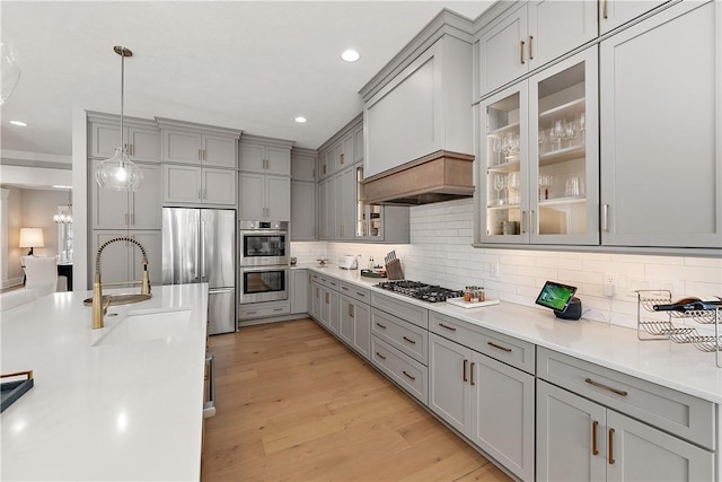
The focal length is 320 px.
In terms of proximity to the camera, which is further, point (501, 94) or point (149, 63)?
point (149, 63)

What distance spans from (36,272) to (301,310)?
17.7 feet

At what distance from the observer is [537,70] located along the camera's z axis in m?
1.94

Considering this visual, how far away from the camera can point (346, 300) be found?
388cm

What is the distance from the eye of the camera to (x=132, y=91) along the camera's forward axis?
11.1 feet

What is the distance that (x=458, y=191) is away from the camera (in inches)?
92.1

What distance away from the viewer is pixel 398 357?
2818 millimetres

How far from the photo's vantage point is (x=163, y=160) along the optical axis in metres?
4.21

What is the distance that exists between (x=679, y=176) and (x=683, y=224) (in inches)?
8.0

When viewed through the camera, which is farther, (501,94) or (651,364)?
(501,94)

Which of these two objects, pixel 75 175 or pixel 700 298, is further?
pixel 75 175

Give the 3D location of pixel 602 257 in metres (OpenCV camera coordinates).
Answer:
(1.46, 0.10, 1.92)

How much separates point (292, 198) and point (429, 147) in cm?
347

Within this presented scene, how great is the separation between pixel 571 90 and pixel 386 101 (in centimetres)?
155

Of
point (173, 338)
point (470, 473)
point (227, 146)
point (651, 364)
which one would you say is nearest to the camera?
point (651, 364)

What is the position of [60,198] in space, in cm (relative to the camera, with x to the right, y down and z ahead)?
(-807, -115, 855)

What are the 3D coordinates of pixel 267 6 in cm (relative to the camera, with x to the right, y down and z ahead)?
(-63, -158, 214)

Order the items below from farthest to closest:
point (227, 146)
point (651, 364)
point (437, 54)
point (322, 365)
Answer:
point (227, 146)
point (322, 365)
point (437, 54)
point (651, 364)

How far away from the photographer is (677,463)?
117cm

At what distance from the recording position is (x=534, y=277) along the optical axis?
7.59 ft

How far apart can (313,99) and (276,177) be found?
70.7 inches

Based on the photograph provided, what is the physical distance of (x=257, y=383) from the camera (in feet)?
10.1

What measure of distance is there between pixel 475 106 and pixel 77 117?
4.58m
